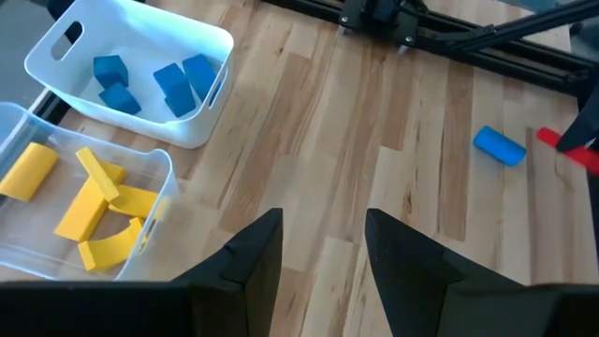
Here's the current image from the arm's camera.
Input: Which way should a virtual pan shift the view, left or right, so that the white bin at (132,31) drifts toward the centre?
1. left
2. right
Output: 1
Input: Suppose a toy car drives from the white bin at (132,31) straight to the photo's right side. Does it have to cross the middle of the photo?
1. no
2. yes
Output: 2
